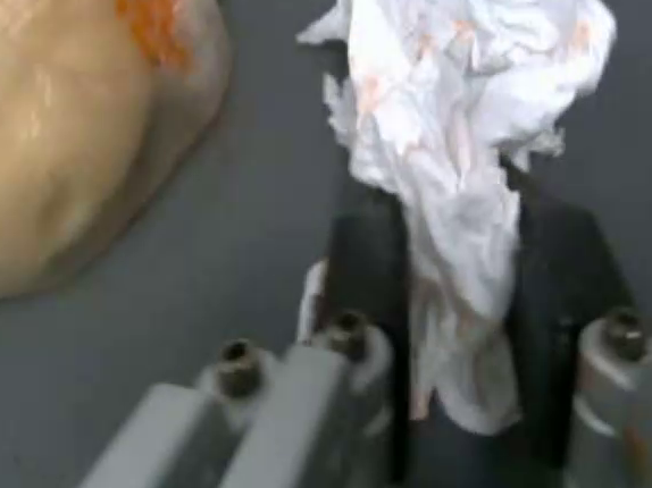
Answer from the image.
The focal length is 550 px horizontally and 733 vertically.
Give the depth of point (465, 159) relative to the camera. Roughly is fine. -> 4 inches
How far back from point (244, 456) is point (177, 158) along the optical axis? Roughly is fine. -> 3 inches
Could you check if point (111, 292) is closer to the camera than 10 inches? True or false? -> true
